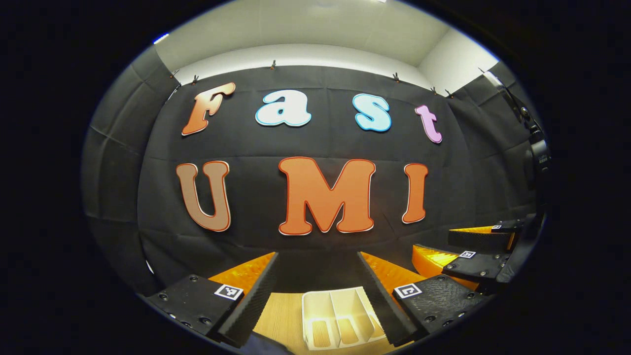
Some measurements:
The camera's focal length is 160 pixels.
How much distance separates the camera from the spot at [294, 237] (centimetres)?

~57 cm

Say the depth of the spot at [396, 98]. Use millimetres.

~692 mm

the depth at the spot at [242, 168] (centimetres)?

~57 cm

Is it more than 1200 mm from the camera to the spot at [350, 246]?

Nope

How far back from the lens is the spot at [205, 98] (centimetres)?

~59 cm

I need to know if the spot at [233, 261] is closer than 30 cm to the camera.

Nope

